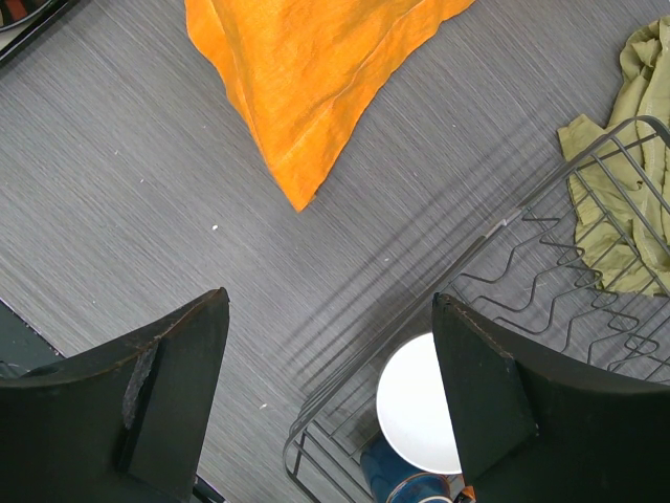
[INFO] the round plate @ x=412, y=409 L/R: Right.
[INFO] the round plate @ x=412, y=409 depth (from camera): 0.340 meters.
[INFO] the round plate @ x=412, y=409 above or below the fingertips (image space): Below.
